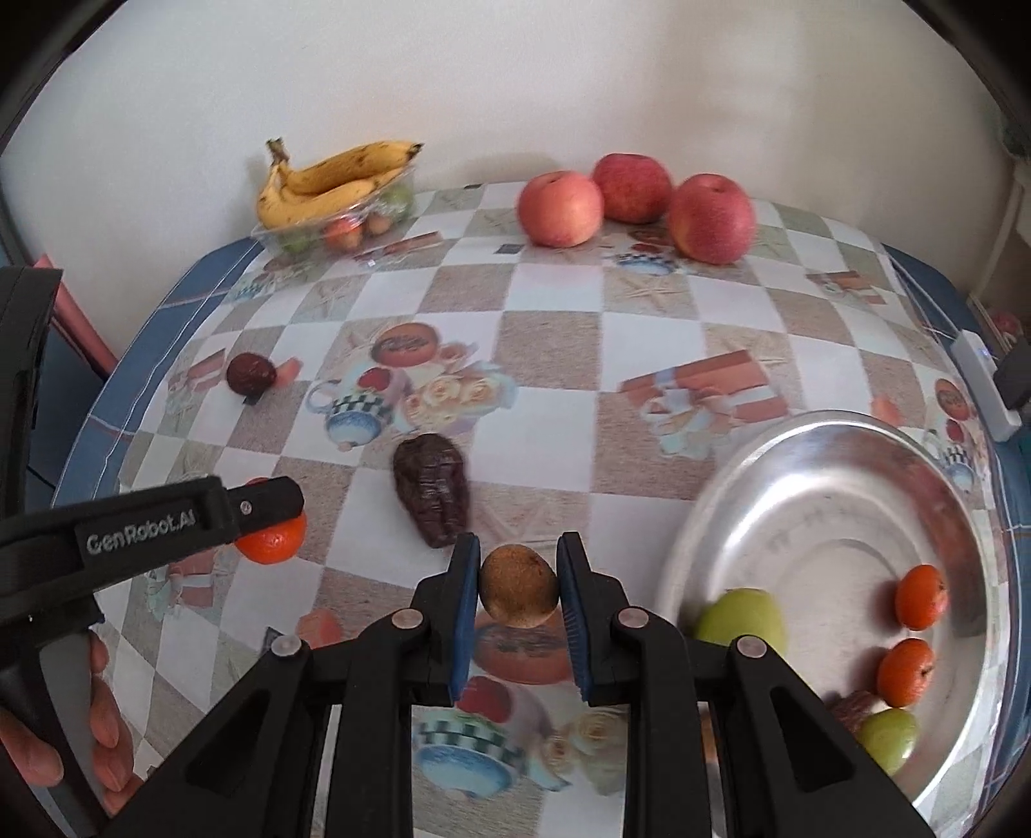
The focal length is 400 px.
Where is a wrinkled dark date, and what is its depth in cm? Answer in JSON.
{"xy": [431, 484], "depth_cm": 17.7}
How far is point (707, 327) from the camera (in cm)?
22.8
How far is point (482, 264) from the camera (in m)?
0.296
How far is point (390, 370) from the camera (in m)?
0.251
